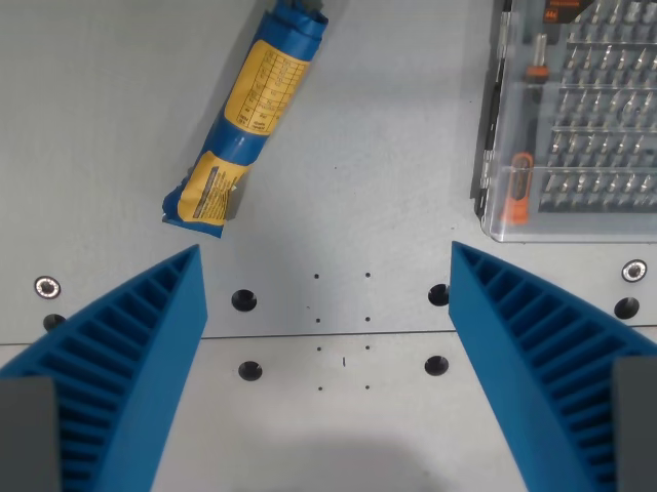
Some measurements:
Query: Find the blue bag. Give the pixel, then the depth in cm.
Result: 252,117, 35.4 cm
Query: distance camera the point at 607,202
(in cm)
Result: Roughly 40.3 cm.
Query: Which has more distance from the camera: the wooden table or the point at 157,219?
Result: There isn't a wooden table in this view.
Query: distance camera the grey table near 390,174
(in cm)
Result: It's about 40.8 cm away.
